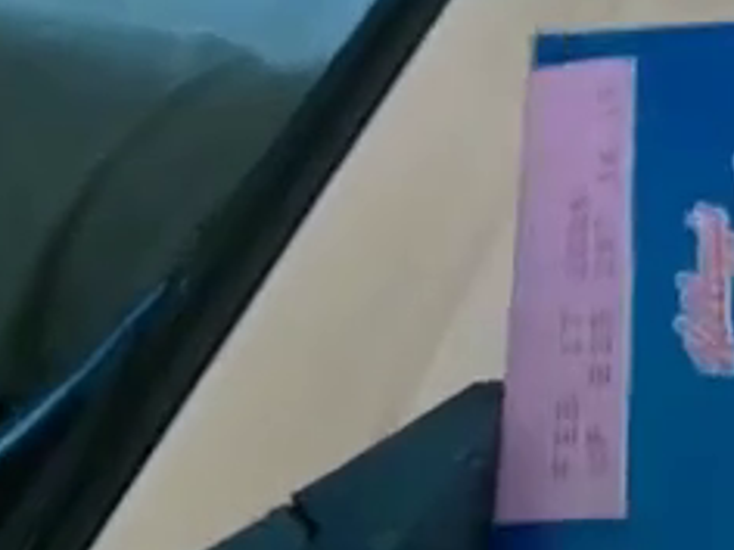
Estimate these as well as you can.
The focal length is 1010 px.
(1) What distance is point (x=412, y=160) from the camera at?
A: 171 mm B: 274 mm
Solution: B
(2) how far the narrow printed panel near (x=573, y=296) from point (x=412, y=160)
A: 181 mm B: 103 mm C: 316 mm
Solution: A
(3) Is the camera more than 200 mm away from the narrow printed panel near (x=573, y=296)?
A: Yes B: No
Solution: B
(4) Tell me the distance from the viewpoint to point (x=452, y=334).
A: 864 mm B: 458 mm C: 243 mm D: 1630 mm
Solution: C
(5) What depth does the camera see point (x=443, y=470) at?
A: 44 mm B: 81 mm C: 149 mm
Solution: B
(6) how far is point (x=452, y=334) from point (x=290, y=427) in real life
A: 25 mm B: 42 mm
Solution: B
